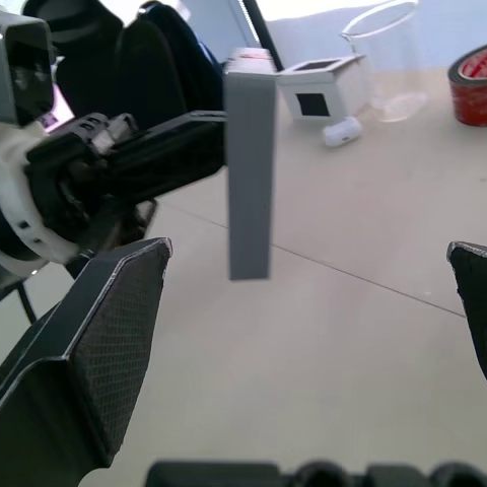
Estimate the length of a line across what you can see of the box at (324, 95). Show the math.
Actual size ≈ 9.1 cm
Endpoints: (321, 60), (327, 119)
Size in pixels = sqrt((327 - 321)^2 + (119 - 60)^2) = 59 px
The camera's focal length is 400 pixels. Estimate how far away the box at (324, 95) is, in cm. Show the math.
Depth = focal length * actual size / size in pixels = 400 * 9.1 / 59 = 61.7 cm
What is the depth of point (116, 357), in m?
0.070
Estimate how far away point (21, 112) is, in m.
0.153
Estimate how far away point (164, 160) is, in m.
0.168
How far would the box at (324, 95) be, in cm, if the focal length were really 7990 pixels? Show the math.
Depth = focal length * actual size / size in pixels = 7990 * 9.1 / 59 = 1232.4 cm
